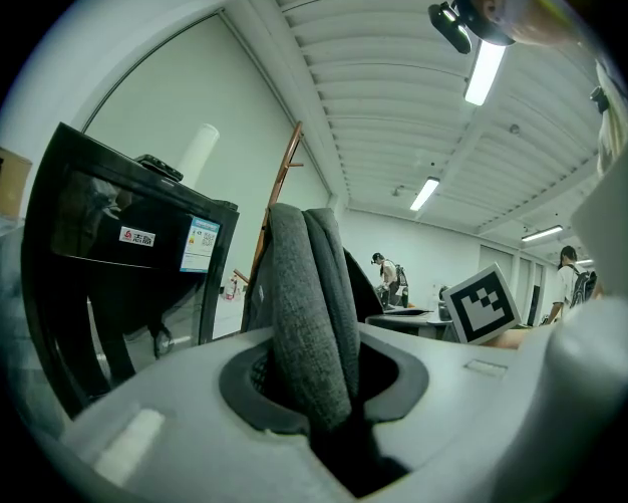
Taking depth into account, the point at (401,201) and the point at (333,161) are 6.6 feet apart.
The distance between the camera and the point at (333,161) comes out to 8.1 feet.
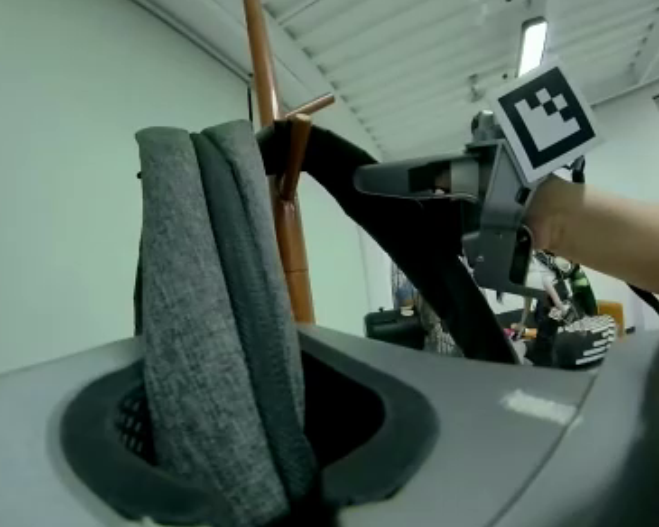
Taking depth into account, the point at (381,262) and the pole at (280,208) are 9.5 feet apart.
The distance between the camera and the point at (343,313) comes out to 7.6 feet.
